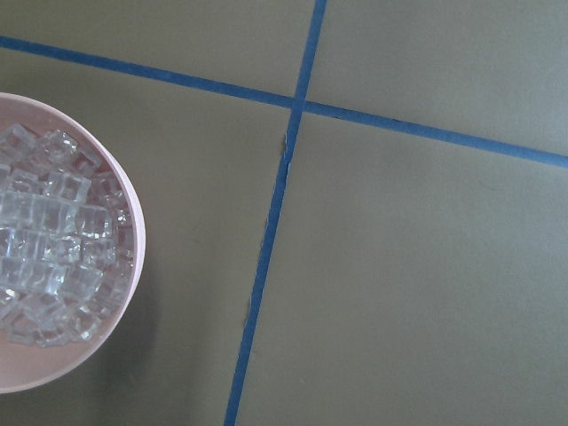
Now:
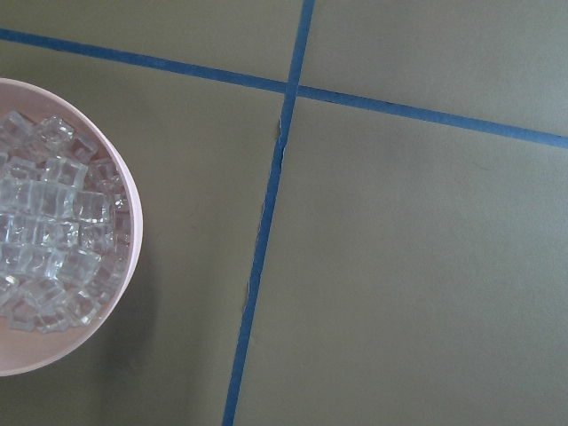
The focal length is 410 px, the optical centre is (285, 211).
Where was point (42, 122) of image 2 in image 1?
[45, 135]
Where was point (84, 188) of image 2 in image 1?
[87, 202]
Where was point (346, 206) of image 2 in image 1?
[350, 223]
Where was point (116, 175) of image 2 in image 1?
[119, 190]
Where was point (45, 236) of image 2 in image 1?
[47, 251]
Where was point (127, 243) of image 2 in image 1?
[129, 259]
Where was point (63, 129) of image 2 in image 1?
[67, 142]
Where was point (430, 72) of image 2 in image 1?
[438, 90]
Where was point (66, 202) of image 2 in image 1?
[68, 217]
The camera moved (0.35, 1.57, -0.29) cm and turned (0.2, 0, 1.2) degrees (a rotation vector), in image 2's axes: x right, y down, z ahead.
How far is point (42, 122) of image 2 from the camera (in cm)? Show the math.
Match in image 1: (45, 135)
Lens distortion: small
With the camera's turn undone = (45, 135) rotated by (-0.2, 0, -1.2) degrees = (44, 142)
Shift in y = 142 - 122 = 20 px
Pixels from centre = 142 - 211 = -69 px
Depth = (focal length * move down - pixels from centre * move ahead) / shift = (410 * 1.57 - (-69) * (-0.29)) / 20 = (643.7 - 20.01) / 20 = 623.69 / 20 = 31.2 cm
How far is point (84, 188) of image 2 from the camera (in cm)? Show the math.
Match in image 1: (87, 202)
Lens distortion: small
With the camera's turn undone = (87, 202) rotated by (-0.2, 0, -1.2) degrees = (87, 208)
Shift in y = 208 - 188 = 20 px
Pixels from centre = 208 - 211 = -3 px
Depth = (focal length * move down - pixels from centre * move ahead) / shift = (410 * 1.57 - (-3) * (-0.29)) / 20 = (643.7 - 0.87) / 20 = 642.83 / 20 = 32.1 cm
